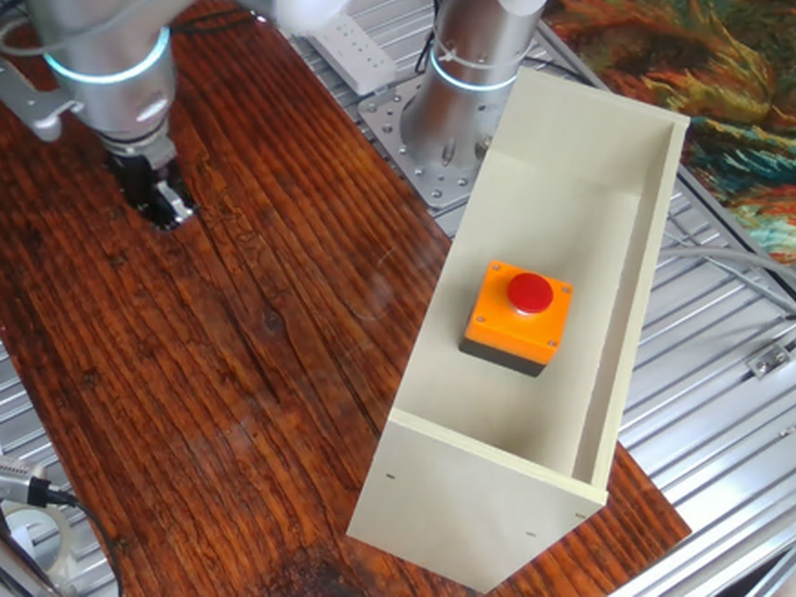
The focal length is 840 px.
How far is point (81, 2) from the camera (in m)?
0.580
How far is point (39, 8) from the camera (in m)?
0.596
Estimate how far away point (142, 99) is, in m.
0.693
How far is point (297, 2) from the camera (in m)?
0.601
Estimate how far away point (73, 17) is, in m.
0.593
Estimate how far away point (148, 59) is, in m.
0.662
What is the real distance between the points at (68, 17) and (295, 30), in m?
0.165
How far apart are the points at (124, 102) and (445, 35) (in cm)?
54.1
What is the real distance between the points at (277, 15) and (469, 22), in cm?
48.6
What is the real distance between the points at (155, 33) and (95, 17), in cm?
6.9
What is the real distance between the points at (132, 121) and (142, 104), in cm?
2.0
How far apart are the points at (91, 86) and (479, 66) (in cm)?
58.3
